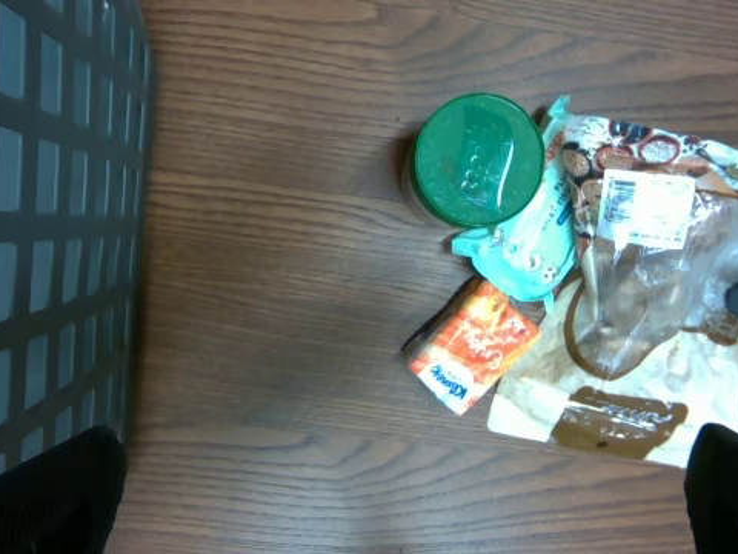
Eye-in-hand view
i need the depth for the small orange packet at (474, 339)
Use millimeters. 310 millimeters
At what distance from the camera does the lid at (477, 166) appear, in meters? 0.242 meters
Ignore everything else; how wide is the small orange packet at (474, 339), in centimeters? 7.3 centimeters
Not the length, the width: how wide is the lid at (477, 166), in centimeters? 6.3 centimeters
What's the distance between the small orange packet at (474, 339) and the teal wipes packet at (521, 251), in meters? 0.061 meters
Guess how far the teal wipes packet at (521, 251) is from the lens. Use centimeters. 30.7 centimeters
